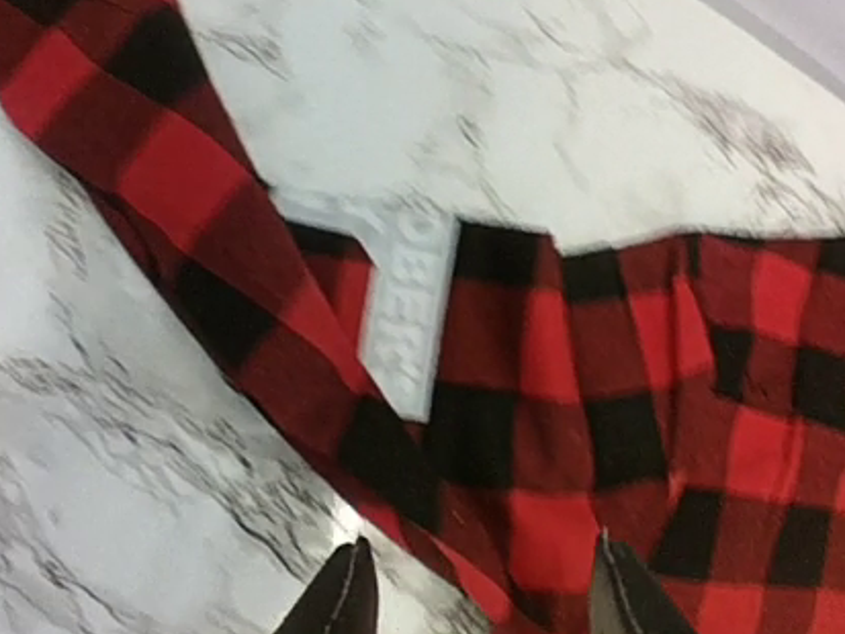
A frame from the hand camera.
* **fingertip approach distance the flannel at (x=817, y=426) (centimeters):** 16.2
* **the flannel at (x=817, y=426) L/R of the fingertips:** right
